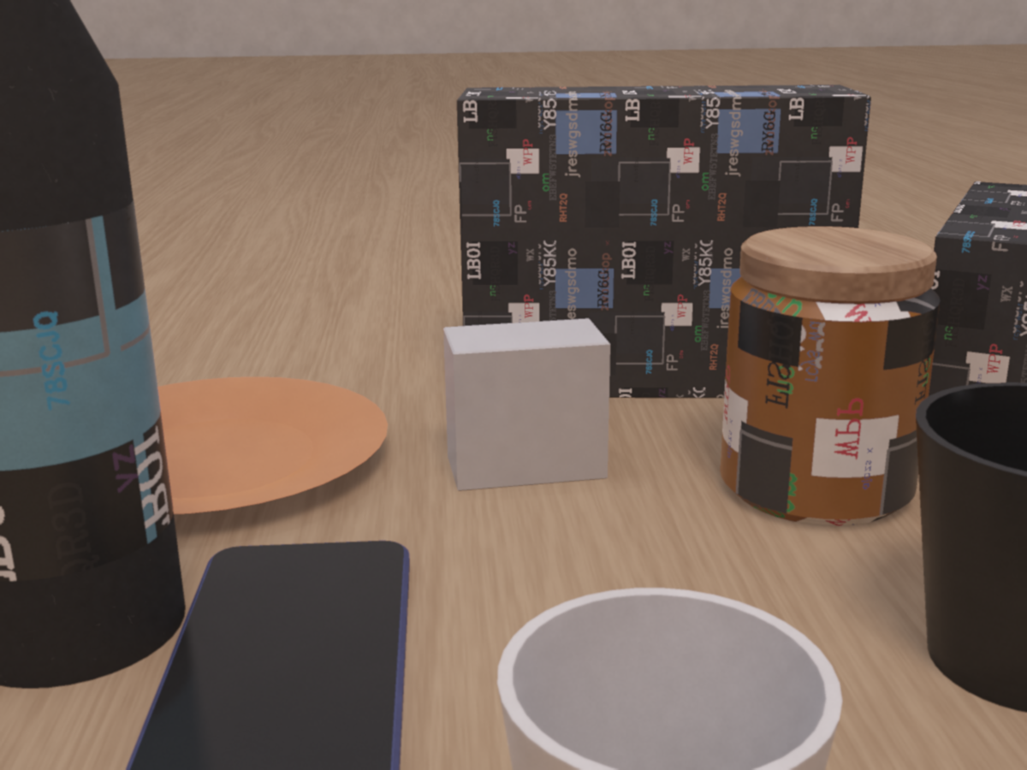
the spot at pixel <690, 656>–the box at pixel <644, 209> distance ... 348 mm.
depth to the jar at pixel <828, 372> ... 434 mm.
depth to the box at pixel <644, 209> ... 570 mm.
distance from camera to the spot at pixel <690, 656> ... 258 mm.
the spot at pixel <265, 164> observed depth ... 1402 mm.
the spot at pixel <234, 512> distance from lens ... 481 mm.
